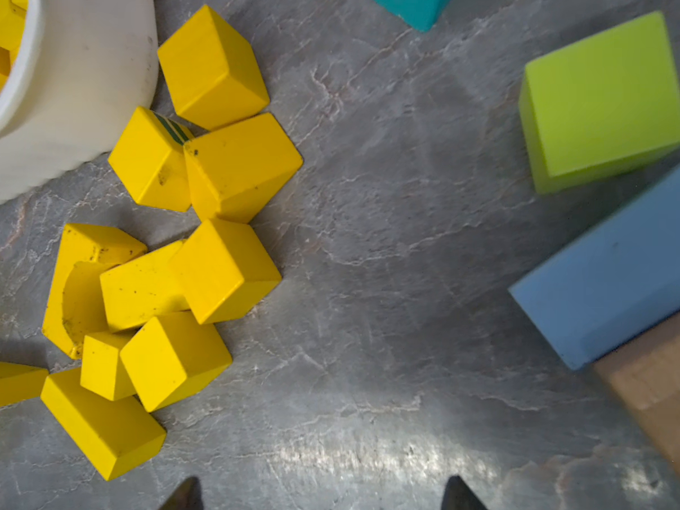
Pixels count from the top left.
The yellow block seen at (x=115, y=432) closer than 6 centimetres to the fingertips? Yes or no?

no

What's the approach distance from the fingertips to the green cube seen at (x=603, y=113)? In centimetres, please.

4.1 centimetres along the approach axis.

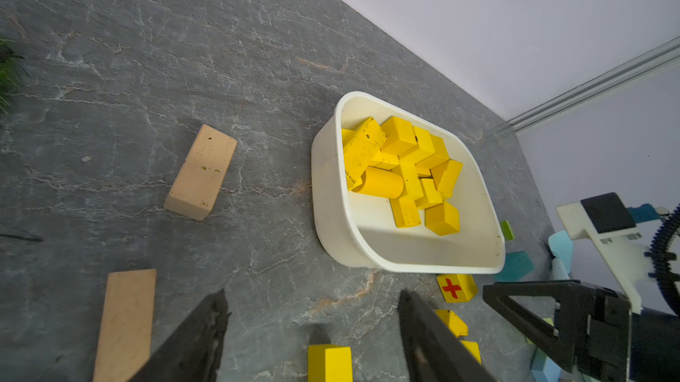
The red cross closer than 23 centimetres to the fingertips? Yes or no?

no

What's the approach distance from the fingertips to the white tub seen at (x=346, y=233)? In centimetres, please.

9.6 centimetres along the approach axis.

